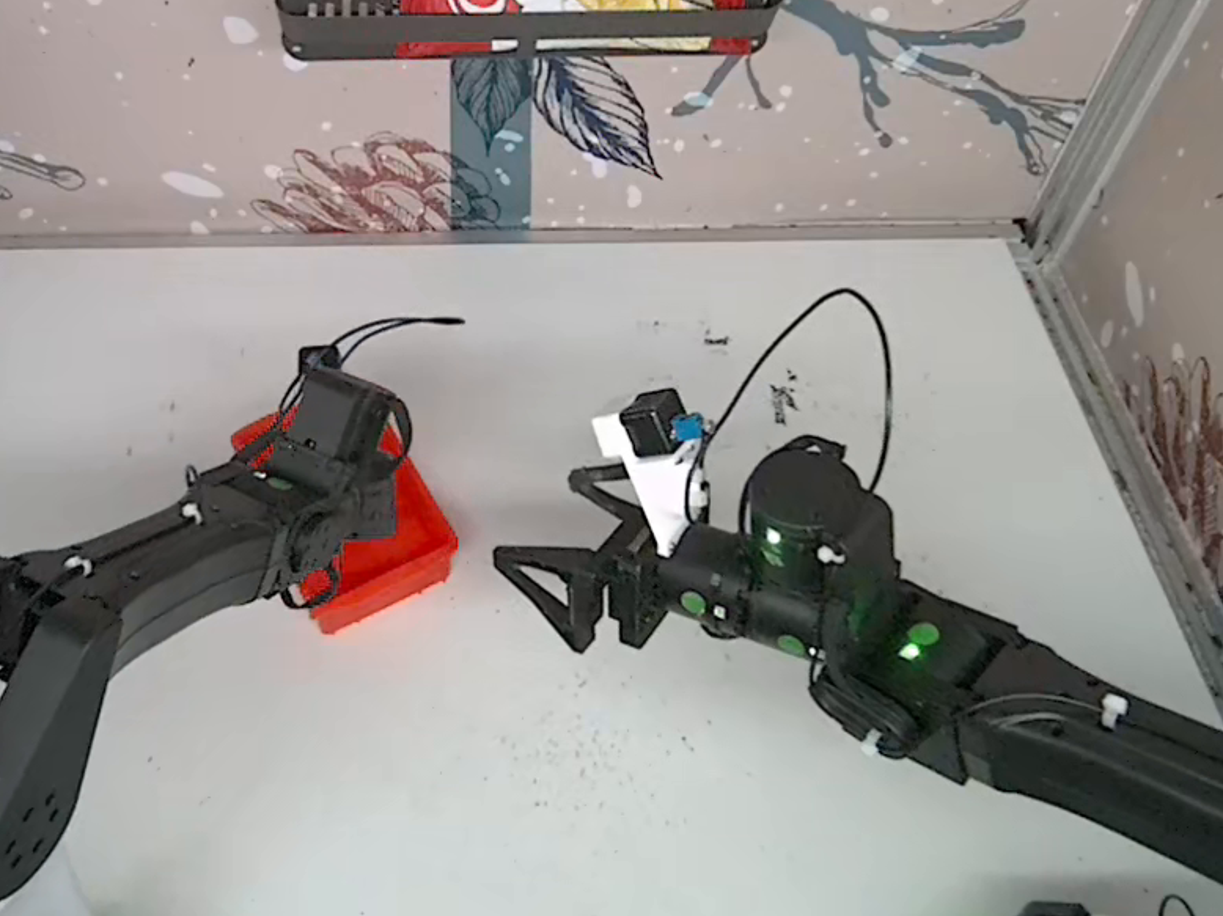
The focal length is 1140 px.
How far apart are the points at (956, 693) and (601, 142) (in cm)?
74.5
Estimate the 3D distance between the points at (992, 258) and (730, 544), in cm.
73.8
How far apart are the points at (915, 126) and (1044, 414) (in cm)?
31.7
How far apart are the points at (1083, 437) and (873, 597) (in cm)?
59.9
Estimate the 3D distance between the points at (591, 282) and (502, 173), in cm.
15.1
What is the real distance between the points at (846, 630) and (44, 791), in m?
0.395
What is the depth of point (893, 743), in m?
0.579
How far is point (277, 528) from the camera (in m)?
0.663
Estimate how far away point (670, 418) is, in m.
0.651
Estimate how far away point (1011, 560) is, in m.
0.993
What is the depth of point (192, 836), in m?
0.841
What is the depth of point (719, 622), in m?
0.664
